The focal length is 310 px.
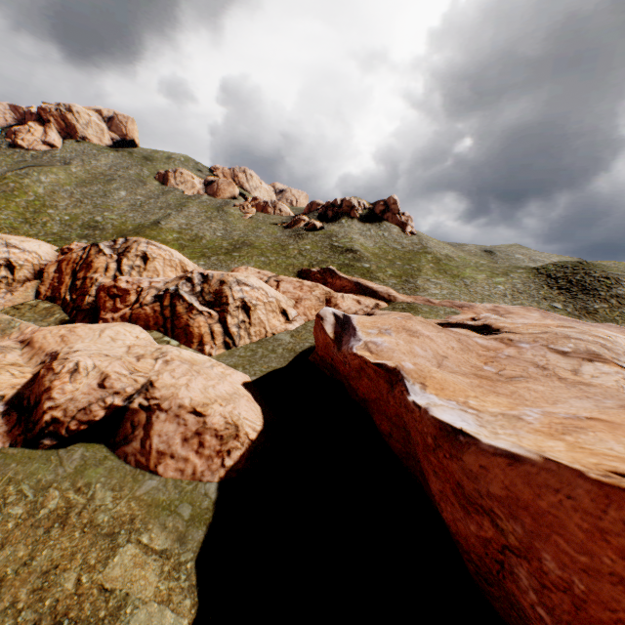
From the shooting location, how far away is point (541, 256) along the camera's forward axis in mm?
78062

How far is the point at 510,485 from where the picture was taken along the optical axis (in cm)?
800

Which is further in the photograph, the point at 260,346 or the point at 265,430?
the point at 260,346

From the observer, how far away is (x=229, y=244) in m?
62.3

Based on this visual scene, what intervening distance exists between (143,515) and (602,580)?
16.3m

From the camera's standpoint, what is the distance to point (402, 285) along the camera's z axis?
149 ft

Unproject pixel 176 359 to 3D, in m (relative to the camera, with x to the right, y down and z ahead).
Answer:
(-9.46, 3.29, 21.70)

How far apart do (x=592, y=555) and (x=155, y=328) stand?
97.5 ft

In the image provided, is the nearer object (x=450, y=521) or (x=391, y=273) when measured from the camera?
(x=450, y=521)

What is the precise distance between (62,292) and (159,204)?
50.2 m

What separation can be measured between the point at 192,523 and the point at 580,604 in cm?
1370

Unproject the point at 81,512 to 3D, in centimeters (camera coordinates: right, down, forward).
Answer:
(-1061, 918, 1436)

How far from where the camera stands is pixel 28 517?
1395cm

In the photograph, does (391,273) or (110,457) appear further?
(391,273)

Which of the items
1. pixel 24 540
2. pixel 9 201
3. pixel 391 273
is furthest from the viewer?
pixel 9 201

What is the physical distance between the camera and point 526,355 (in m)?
17.9

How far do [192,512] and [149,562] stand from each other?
2.32 metres

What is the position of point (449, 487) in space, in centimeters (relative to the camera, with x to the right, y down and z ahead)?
(445, 568, 1013)

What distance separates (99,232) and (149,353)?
5114cm

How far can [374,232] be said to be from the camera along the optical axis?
72438mm

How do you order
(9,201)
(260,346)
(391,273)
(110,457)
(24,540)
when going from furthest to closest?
(9,201) > (391,273) > (260,346) > (110,457) > (24,540)

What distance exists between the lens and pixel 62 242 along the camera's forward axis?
54281 mm

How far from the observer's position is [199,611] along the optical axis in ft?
36.6
